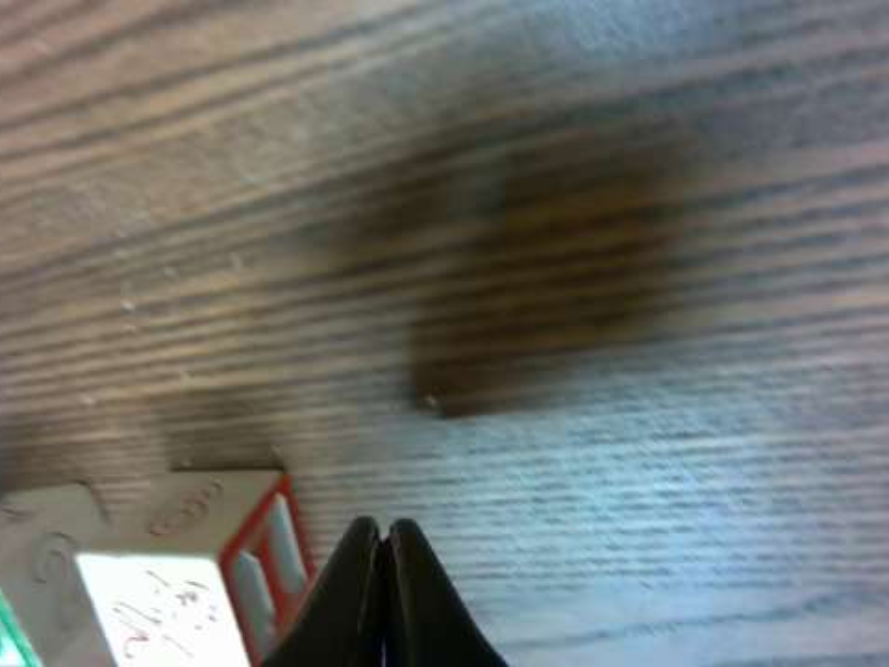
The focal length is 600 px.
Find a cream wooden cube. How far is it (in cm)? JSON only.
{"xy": [195, 571], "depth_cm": 10.3}
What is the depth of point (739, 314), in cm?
9.5
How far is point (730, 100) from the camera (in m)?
0.086
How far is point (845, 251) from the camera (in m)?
0.089
